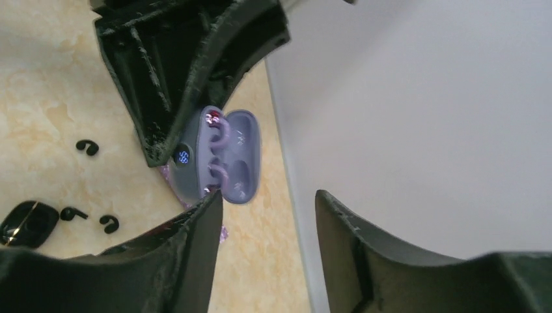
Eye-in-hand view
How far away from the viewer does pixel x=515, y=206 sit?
about 44.4 cm
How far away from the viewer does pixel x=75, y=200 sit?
about 36.6 cm
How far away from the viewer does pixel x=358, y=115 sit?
about 62.7 cm
